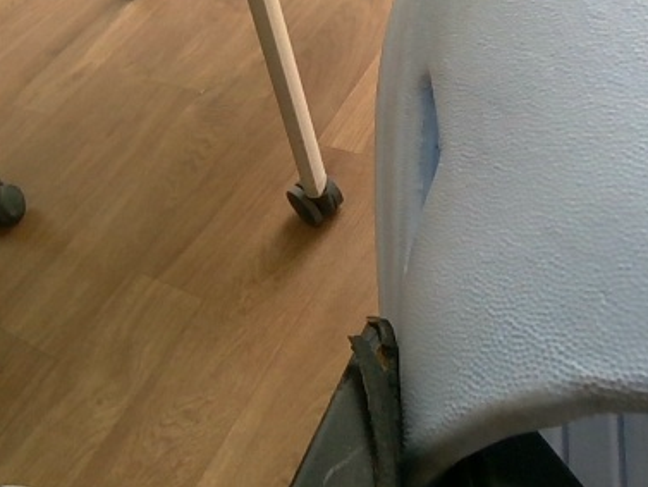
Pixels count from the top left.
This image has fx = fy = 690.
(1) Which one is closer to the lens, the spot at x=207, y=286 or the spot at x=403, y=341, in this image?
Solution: spot at x=403, y=341
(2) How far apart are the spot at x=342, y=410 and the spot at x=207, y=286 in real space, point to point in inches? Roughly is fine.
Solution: 26
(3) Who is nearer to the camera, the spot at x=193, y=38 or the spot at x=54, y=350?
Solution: spot at x=54, y=350
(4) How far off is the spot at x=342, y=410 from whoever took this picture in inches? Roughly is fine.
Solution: 3
